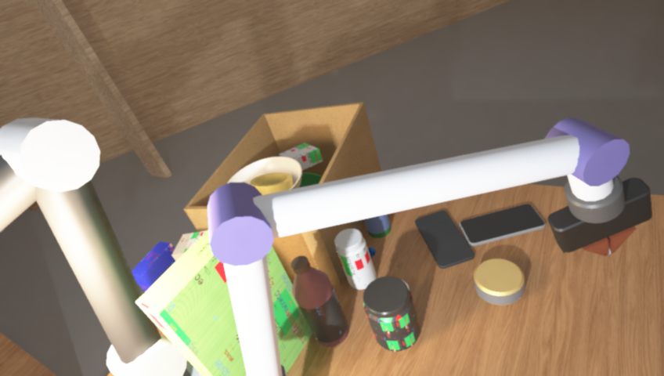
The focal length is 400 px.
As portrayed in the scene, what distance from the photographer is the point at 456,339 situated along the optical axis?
2.281ft

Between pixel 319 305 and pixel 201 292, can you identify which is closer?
pixel 201 292

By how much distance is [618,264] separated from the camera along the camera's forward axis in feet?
2.363

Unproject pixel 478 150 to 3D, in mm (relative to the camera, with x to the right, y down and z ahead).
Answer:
(819, -213, 2268)

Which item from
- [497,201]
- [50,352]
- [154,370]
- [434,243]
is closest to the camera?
[154,370]

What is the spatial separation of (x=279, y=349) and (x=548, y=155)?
1.741 feet

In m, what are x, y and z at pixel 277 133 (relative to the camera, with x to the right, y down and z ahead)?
(-0.156, -0.156, 1.161)

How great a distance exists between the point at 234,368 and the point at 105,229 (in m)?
0.282

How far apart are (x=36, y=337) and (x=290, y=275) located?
1.938 metres

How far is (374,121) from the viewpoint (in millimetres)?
2860

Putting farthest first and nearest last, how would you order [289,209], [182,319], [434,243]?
[434,243]
[182,319]
[289,209]

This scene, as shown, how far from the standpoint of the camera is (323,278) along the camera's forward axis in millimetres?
687

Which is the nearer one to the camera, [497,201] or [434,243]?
[434,243]

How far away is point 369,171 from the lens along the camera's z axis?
41.09 inches

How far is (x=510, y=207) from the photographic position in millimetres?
887

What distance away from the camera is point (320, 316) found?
69.7cm

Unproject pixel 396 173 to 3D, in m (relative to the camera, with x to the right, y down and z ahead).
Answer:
(0.066, -0.015, 0.411)

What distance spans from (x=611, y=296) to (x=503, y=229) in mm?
222

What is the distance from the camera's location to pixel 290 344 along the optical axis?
0.732 meters

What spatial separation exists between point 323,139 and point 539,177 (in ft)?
2.427

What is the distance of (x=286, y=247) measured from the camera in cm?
83.2

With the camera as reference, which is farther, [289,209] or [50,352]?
[50,352]

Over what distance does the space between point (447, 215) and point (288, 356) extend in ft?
1.509
